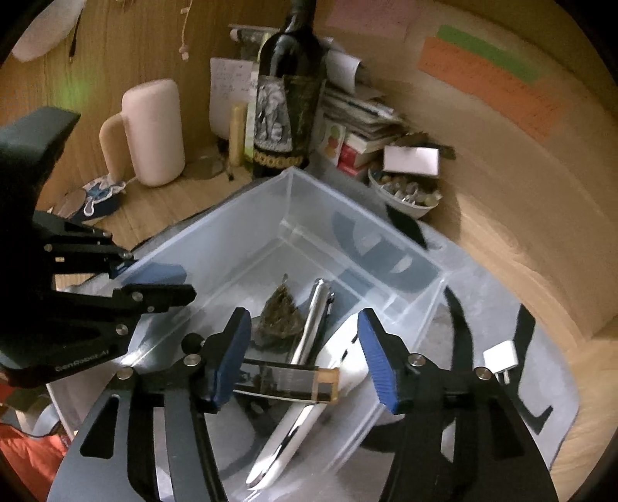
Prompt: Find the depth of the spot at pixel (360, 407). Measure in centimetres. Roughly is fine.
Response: The spot at pixel (360, 407) sits about 16 centimetres away.

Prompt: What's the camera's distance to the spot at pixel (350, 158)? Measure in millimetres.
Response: Somewhere near 285 millimetres.

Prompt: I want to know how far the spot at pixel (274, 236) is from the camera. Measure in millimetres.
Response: It's 247 millimetres away.

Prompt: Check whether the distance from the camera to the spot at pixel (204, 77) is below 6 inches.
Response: no

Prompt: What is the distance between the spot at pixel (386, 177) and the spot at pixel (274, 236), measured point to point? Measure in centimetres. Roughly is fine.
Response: Just about 17 centimetres.

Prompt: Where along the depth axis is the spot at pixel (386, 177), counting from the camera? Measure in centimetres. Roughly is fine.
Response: The spot at pixel (386, 177) sits about 29 centimetres away.

